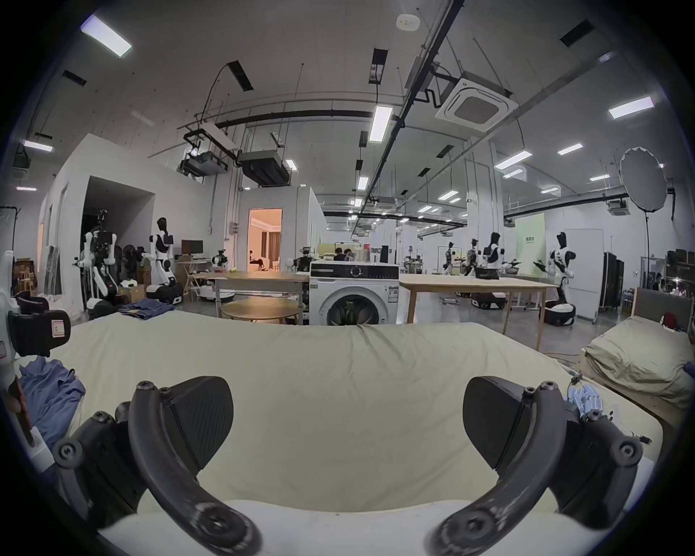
> What is the depth value of the point at <472, 117>? Roughly is fine. Spell it out.
two hundred twenty-three centimetres
> Give the depth of the point at <439, 347> relative to the camera. Roughly is fine. Spell it out.
sixty-seven centimetres
> Is the distance from the camera to the point at <207, 160> greater than the distance to the point at <343, 132>? Write 1 for yes and 0 for no.
0
> Give the depth of the point at <401, 212> relative to the camera. Roughly is fine. Spell it out.
eight hundred sixteen centimetres
> Measure how far the point at <439, 347> and the point at <343, 132> are from each other. Roughly is fine. Spell it out.
seven hundred forty-one centimetres
